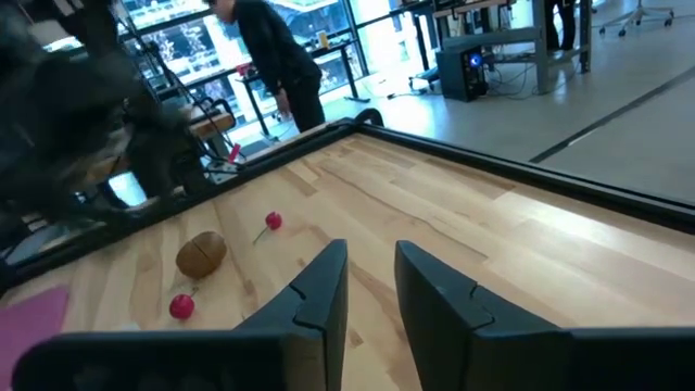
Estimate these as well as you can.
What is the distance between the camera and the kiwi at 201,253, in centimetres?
45.9 cm
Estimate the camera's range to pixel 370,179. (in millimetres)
584 mm
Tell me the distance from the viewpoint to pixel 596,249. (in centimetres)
31.6 cm
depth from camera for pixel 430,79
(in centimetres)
410.1 cm
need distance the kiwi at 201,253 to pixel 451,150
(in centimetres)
39.9 cm
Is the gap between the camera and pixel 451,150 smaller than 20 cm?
no
